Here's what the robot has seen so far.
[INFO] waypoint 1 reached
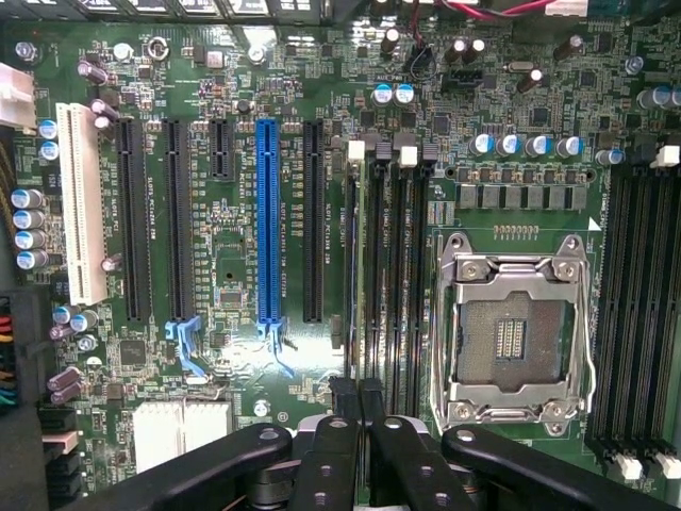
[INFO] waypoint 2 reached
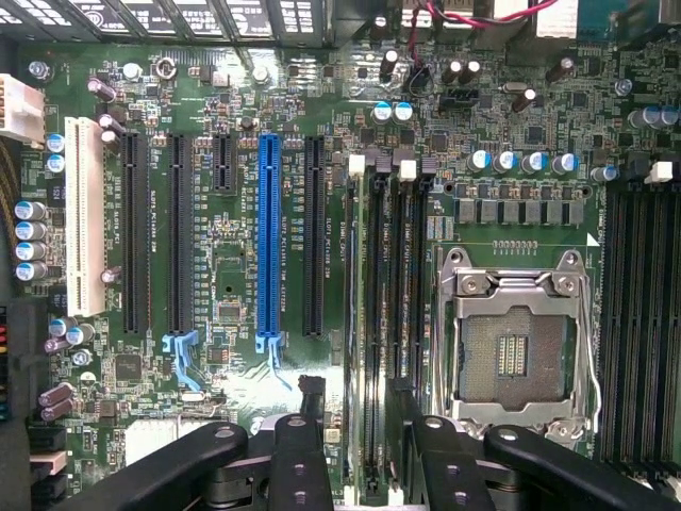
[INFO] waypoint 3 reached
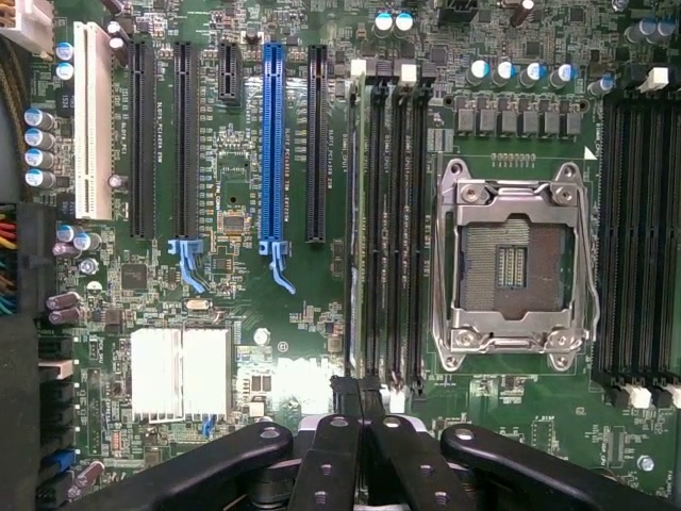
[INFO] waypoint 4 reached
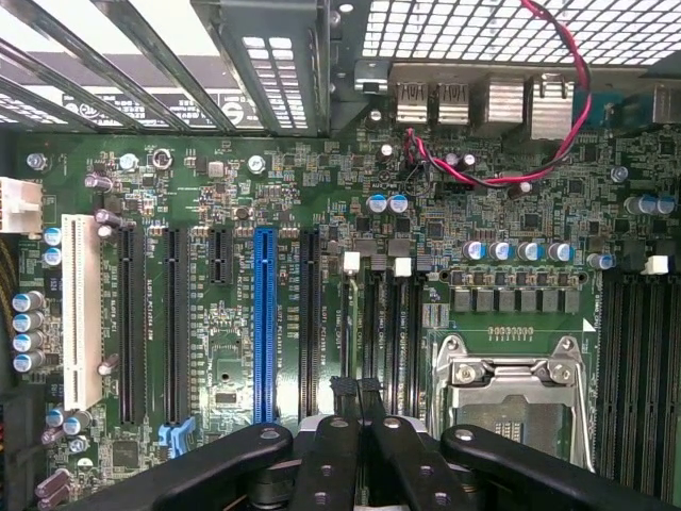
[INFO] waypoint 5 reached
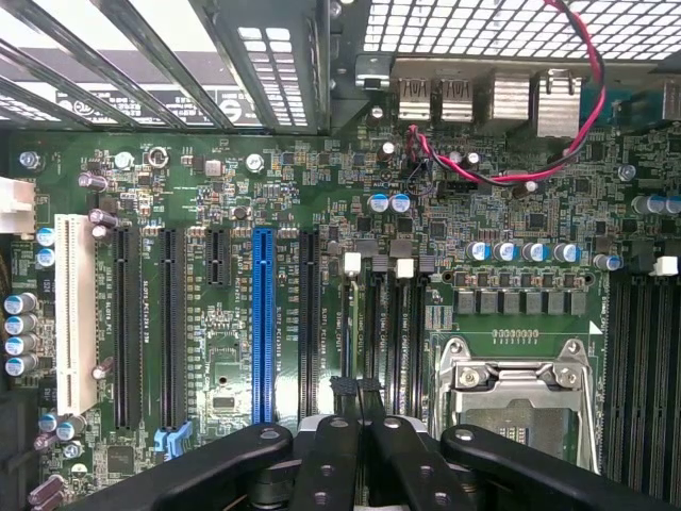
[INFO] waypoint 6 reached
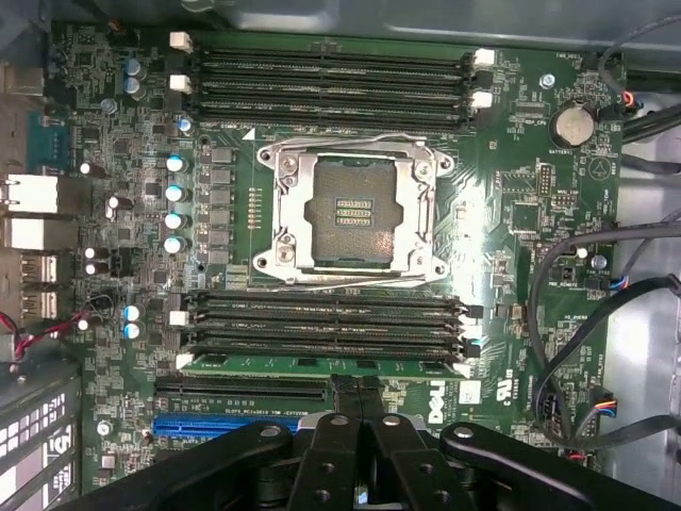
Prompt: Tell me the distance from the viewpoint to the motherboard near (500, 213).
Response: about 225 mm

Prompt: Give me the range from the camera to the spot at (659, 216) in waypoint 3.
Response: about 207 mm

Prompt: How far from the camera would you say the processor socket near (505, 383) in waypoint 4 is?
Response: about 193 mm

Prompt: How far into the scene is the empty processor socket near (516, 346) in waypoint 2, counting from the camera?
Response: about 201 mm

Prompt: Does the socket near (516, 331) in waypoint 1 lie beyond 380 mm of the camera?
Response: no

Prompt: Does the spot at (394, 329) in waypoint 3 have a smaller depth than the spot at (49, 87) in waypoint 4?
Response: no

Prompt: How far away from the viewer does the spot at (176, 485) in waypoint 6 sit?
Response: about 78 mm

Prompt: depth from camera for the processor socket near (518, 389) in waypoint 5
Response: about 189 mm

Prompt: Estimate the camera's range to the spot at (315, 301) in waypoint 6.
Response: about 222 mm

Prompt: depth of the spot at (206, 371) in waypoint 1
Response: about 204 mm

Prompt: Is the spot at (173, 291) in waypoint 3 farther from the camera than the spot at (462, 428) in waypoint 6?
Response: yes

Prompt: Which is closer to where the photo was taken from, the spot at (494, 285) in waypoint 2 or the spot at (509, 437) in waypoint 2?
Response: the spot at (509, 437) in waypoint 2

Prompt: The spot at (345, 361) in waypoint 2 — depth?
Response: about 201 mm

